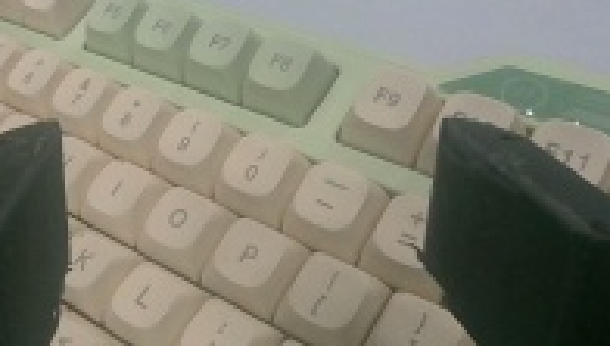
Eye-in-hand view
### Is the distance from the camera to the spot at (483, 20) greater than the distance to the keyboard located at (166, 48)?
Yep

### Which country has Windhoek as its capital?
Namibia

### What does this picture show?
It shows a close-up of a keyboard with cream and pale green keys, with my two dark gripper fingers at the left and right edges.

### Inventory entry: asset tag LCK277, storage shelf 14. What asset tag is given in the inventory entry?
The asset tag is LCK277.

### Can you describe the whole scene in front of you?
A keyboard with cream keys, a few pale green function keys and a light green case runs diagonally across the view. My two dark gripper fingers cover parts of it on the left and right. Behind the keyboard is a plain, pale greyish surface.

